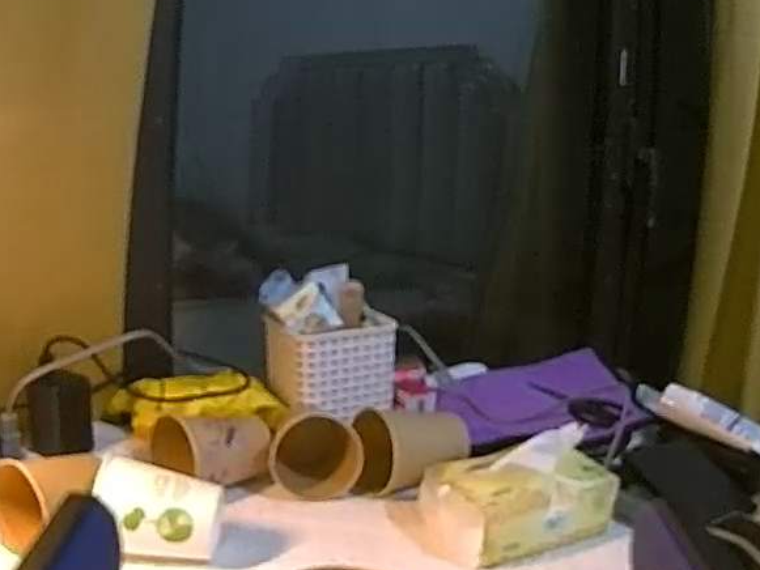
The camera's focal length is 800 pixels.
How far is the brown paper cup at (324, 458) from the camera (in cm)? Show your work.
Real span: about 7.4 cm
Opposite edges: (271, 445), (360, 467)
Span in pixels = sqrt((360 - 271)^2 + (467 - 445)^2) = 92 px
Depth = focal length * real span / span in pixels = 800 * 7.4 / 92 = 64.3 cm
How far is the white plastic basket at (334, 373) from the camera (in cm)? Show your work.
Real span: about 11.6 cm
Opposite edges: (268, 367), (394, 362)
Span in pixels = sqrt((394 - 268)^2 + (367 - 362)^2) = 126 px
Depth = focal length * real span / span in pixels = 800 * 11.6 / 126 = 73.7 cm
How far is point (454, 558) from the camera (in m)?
0.537
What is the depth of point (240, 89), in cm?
80.3
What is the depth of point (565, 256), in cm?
133.4
